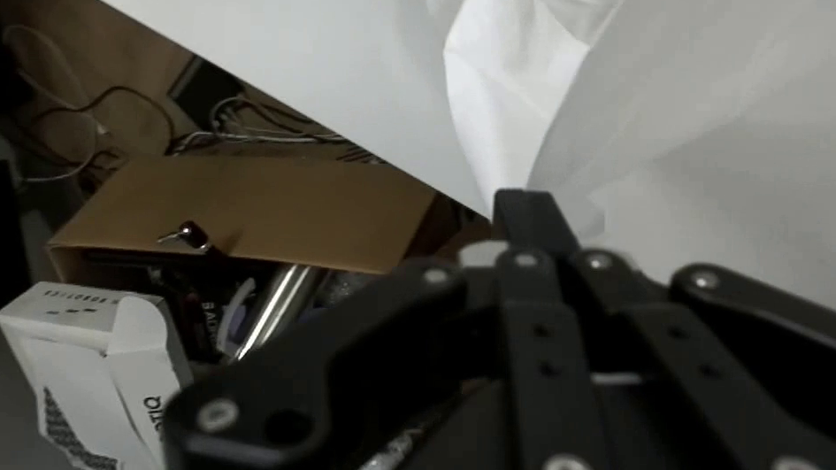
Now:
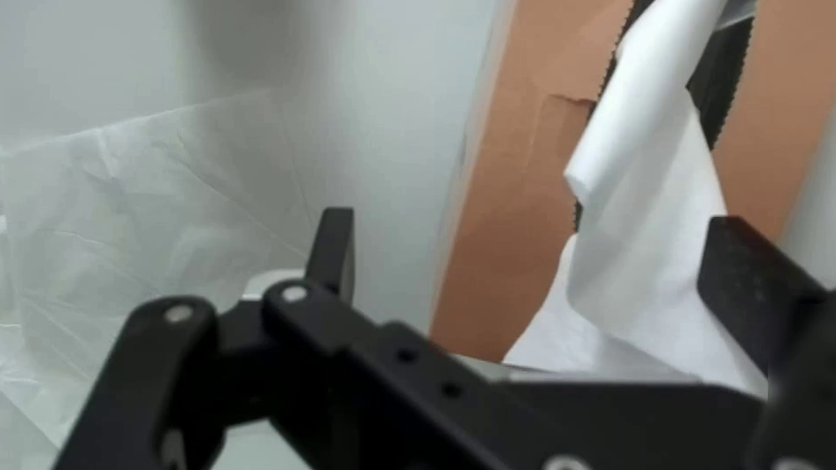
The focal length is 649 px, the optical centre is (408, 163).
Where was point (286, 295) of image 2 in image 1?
on the gripper
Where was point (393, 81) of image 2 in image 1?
out of view
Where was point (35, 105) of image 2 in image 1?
out of view
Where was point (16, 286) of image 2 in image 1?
out of view
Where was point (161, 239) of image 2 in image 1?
out of view
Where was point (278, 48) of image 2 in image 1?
out of view
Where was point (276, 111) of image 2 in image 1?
out of view
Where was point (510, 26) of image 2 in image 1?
out of view
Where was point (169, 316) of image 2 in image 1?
on the gripper
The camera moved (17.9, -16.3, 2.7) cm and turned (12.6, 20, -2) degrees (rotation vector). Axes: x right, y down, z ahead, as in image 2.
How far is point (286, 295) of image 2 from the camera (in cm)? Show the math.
Match in image 1: it moves with the camera, so can't triangulate
Depth ~ 11.4 cm
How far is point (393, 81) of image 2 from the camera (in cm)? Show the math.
Match in image 1: out of view, so can't triangulate
Depth ~ 35.7 cm
